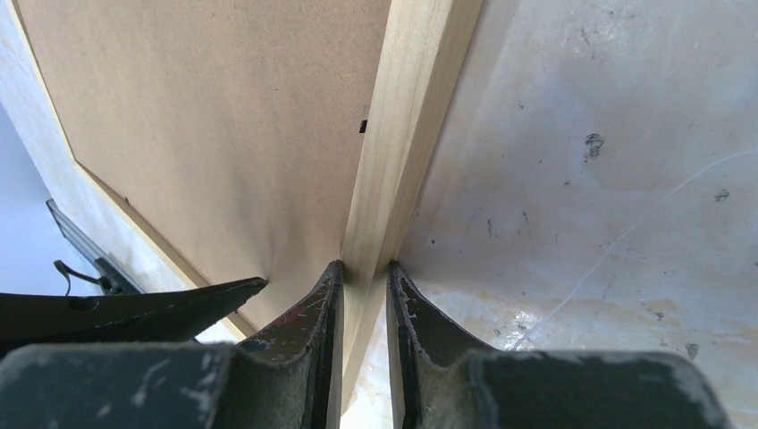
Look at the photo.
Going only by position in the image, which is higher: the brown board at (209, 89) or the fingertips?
the brown board at (209, 89)
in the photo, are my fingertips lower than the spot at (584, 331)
no
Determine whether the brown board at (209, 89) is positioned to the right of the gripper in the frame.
no
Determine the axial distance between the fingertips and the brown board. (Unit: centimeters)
about 7.1 centimetres
